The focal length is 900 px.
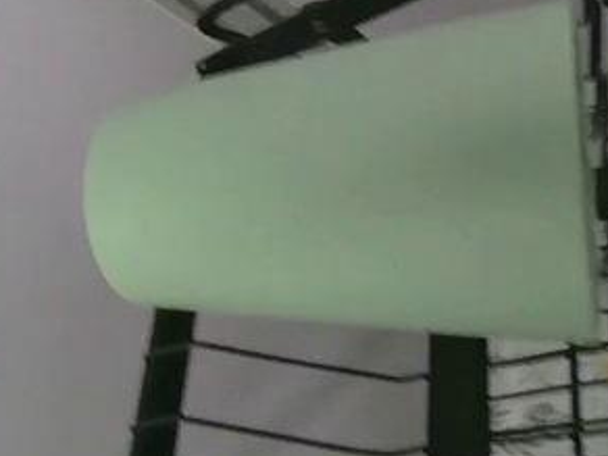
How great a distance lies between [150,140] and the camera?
0.234 m

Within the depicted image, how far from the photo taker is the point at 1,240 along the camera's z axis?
14.69 inches

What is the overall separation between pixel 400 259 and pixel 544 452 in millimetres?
289

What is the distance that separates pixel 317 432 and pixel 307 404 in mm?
16

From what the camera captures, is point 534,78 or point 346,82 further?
point 346,82

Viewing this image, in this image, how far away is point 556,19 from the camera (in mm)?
205

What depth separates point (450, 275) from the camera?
0.677ft

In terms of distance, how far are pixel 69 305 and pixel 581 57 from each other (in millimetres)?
259

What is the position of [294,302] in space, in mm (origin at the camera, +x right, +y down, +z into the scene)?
(-2, 18, 229)

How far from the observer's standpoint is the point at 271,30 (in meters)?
0.328

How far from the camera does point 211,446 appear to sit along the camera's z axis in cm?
43.3

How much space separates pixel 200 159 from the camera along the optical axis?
225 millimetres

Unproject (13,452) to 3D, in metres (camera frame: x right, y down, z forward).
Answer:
(-0.111, 0.086, 0.363)

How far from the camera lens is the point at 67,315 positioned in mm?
390

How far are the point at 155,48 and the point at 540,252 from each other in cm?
30.0

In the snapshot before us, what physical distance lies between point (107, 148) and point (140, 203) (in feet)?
0.063

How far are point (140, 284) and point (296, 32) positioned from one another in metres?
0.124

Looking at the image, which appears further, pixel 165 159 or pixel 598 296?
pixel 165 159

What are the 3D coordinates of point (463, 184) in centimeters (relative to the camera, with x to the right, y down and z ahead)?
(3.6, -1.0, 19.9)

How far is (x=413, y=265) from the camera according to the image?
0.208 metres
